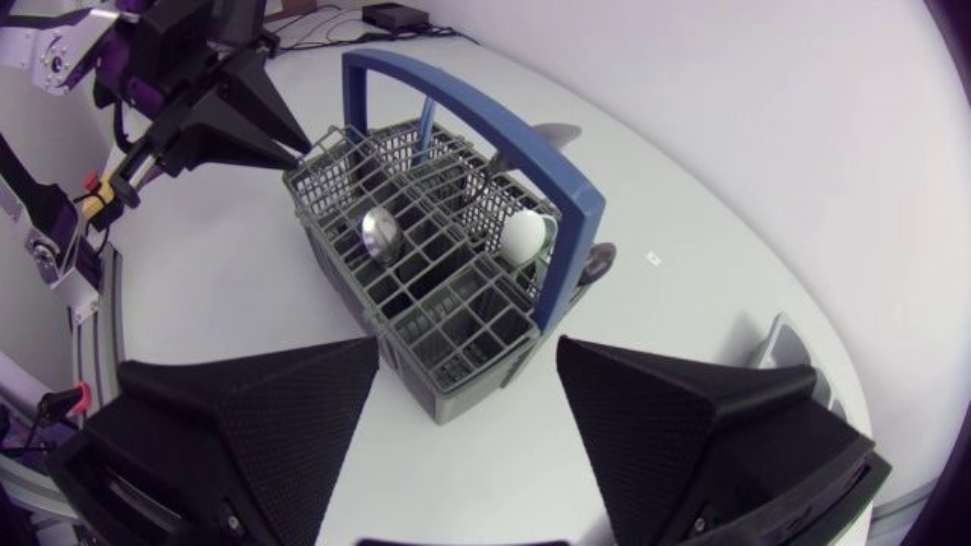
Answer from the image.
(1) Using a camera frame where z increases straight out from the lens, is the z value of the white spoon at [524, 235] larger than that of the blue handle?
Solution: yes
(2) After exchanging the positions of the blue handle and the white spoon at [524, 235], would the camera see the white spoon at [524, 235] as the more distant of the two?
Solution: no
